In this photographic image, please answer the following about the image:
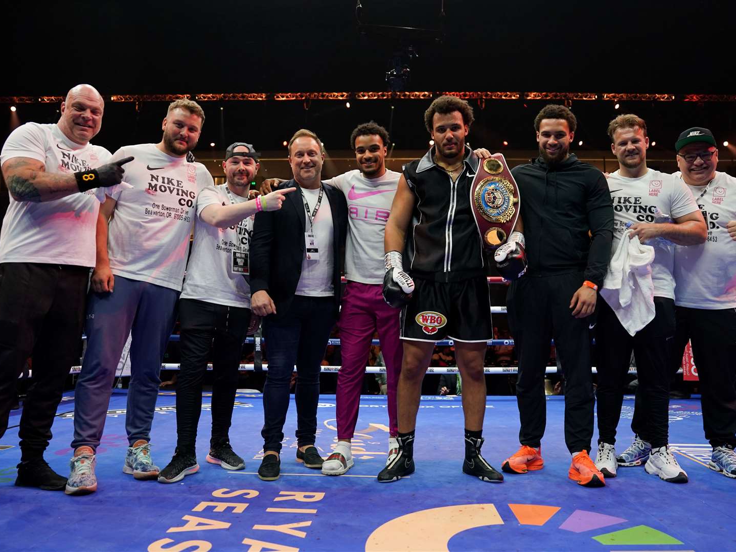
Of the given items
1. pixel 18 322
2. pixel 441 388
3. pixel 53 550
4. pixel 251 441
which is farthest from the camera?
pixel 441 388

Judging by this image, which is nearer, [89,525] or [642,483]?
[89,525]

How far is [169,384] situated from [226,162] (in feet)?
12.8

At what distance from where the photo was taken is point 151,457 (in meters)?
2.34

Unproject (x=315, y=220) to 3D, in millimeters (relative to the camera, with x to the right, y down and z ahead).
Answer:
(-259, -277, 2613)

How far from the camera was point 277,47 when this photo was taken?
924 cm

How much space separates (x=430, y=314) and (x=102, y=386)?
142cm

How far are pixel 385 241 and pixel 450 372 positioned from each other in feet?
8.37

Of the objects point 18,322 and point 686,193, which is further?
point 686,193

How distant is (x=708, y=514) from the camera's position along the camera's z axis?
69.4 inches

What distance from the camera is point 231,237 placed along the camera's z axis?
2.60 m

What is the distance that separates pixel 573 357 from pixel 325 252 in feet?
4.12

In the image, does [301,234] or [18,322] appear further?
[301,234]

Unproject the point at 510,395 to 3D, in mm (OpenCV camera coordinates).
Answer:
(1490, 1244, 5464)

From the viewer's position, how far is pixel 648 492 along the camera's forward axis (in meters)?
2.02

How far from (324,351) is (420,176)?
978 mm

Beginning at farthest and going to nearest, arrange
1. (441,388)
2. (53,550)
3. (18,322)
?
(441,388)
(18,322)
(53,550)

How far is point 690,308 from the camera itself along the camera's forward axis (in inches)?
102

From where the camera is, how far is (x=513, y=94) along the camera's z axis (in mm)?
10592

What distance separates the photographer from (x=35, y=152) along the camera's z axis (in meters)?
2.13

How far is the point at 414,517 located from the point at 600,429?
1.14 meters

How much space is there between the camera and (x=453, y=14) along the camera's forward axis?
321 inches

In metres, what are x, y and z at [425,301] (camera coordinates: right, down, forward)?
(0.26, 0.11, 2.35)
